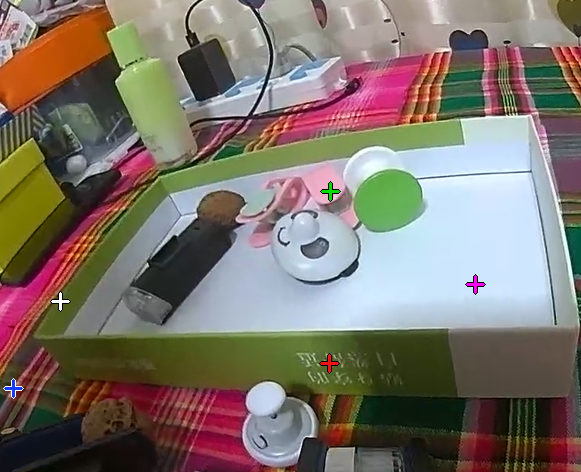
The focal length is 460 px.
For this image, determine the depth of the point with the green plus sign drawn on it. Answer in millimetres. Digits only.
229
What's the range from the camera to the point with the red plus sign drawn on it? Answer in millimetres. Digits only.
144
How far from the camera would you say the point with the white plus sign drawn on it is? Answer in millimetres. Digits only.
227
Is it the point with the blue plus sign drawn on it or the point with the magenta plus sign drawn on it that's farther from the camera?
point with the blue plus sign drawn on it
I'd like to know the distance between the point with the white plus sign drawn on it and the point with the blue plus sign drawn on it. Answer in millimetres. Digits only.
87
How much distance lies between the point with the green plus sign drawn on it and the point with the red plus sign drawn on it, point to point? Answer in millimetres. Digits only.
107
